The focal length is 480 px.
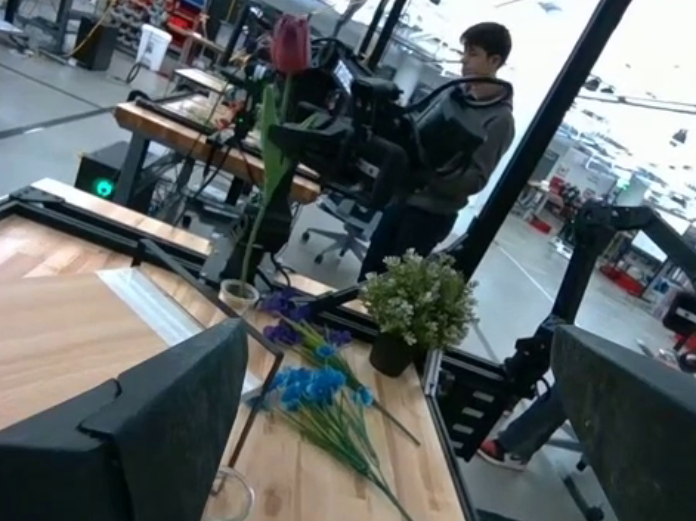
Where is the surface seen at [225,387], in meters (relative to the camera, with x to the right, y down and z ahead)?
(-0.024, 0.025, 0.093)

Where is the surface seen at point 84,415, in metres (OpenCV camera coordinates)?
(-0.035, 0.021, 0.064)

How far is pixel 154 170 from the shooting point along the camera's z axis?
2065mm

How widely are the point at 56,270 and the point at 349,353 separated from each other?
46.7 centimetres

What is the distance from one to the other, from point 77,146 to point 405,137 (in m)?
3.60

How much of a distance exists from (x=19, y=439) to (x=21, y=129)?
13.209 ft

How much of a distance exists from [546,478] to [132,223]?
2.25m

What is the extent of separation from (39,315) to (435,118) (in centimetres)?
40.5

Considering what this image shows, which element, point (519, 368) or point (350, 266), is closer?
point (519, 368)

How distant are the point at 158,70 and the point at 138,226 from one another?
486.8 centimetres

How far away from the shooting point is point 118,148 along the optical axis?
2265 millimetres

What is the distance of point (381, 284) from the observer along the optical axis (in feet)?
2.56

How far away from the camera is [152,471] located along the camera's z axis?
6.9cm

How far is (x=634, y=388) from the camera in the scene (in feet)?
0.26

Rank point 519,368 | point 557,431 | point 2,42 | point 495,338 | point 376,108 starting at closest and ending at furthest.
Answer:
point 376,108, point 519,368, point 557,431, point 495,338, point 2,42

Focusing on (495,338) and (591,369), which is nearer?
(591,369)

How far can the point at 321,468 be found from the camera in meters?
0.57

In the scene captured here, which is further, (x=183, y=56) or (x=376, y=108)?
(x=183, y=56)

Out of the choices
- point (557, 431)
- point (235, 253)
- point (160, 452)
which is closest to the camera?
point (160, 452)

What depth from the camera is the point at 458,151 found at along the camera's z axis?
0.52 metres

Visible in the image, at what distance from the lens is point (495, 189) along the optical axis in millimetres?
810

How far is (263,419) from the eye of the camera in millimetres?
599

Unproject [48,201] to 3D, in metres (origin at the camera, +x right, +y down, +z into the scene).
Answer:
(-0.504, -0.099, 0.815)
